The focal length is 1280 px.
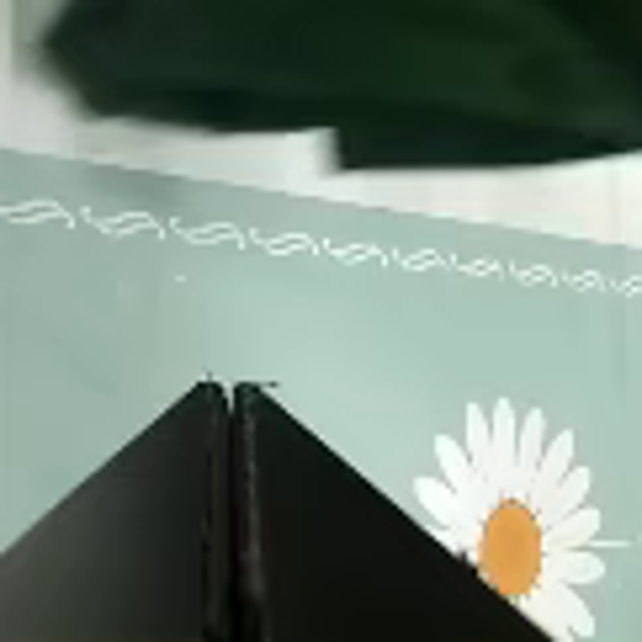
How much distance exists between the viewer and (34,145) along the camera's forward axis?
38.8 centimetres

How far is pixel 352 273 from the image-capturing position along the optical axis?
0.473m

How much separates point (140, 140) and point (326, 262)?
0.087m

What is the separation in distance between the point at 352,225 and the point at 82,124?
11.9 centimetres

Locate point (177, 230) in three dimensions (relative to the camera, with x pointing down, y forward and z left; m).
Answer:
(-0.030, 0.422, 0.048)

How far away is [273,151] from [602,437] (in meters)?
0.207

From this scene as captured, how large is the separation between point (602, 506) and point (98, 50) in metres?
0.295

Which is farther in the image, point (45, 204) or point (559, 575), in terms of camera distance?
point (559, 575)

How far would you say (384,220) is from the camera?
0.487m

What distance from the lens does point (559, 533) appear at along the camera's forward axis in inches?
21.12

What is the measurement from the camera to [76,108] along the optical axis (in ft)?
1.312

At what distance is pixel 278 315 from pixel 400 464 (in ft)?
0.254

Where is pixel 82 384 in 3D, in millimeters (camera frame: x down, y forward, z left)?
(20, 392, 74)

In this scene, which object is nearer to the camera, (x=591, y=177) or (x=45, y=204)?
(x=45, y=204)

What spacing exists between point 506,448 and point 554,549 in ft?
0.160

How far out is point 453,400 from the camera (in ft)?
1.646

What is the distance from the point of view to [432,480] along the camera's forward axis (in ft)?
1.609

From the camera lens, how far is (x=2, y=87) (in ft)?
1.255

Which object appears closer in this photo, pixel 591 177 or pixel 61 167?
pixel 61 167

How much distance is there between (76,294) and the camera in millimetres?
394

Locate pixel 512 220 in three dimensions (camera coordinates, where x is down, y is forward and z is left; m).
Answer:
(-0.042, 0.536, -0.079)
